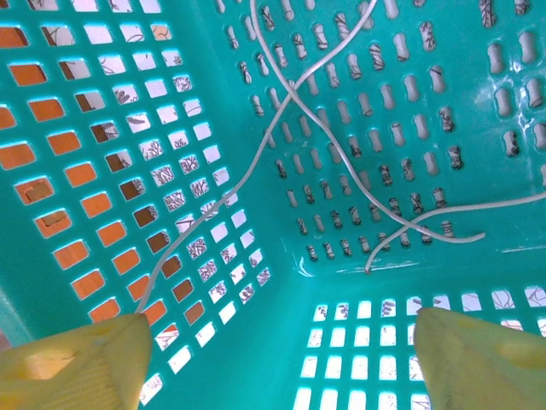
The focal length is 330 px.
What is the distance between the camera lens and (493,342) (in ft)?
0.23

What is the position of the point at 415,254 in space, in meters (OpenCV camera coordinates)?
(0.100, 0.036, 0.239)

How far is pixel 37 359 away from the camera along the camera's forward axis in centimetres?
7.2

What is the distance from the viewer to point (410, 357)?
198mm

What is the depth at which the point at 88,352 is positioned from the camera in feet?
0.23

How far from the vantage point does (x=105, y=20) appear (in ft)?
0.58

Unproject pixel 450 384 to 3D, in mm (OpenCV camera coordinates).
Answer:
(41, 42, 77)

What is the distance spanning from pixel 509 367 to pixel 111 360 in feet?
0.27

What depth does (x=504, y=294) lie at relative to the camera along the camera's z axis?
0.657 feet

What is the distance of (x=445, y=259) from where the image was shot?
230mm

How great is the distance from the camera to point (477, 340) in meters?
0.07

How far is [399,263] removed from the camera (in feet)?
0.81

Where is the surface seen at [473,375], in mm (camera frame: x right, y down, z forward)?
(40, 35, 67)
